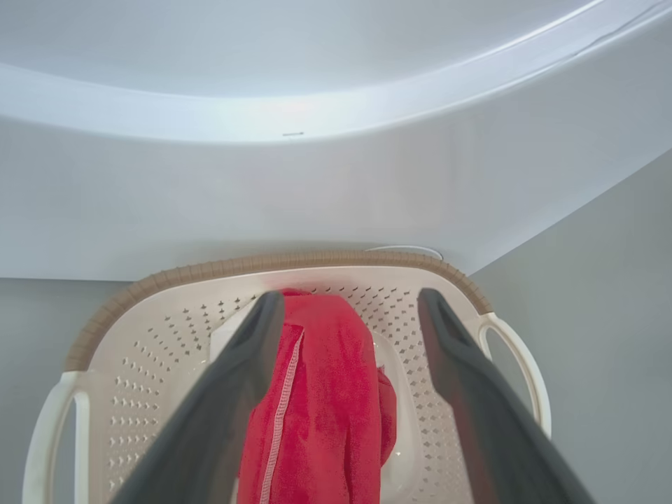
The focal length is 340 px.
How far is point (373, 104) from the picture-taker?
16.6cm

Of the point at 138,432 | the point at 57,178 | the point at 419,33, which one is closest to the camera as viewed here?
the point at 419,33

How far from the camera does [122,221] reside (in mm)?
235

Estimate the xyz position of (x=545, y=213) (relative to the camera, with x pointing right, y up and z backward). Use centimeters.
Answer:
(16.5, 3.0, -26.1)

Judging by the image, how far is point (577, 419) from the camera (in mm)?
426

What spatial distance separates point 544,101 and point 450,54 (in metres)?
0.050

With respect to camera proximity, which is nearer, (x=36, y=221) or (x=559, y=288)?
(x=36, y=221)

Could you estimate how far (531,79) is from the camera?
144 mm

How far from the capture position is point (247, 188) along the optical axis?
0.683 feet

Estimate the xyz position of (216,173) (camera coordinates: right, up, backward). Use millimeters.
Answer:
(-68, 44, -195)

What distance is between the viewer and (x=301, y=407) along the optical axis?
0.693 feet

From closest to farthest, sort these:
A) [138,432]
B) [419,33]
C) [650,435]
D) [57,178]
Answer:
[419,33] < [57,178] < [138,432] < [650,435]

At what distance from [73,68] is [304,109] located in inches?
4.01

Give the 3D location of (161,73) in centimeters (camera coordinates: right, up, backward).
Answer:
(-7.8, 8.0, -15.1)

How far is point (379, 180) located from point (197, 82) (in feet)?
0.361

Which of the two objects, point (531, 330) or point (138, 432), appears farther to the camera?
point (531, 330)

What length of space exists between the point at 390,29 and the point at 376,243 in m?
0.181

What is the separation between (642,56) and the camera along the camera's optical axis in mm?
131

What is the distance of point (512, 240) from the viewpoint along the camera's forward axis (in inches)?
12.22

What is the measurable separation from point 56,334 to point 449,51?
1.304ft

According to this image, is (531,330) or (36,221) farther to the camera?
(531,330)

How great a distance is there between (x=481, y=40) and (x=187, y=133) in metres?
0.144

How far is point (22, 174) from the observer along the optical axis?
183mm
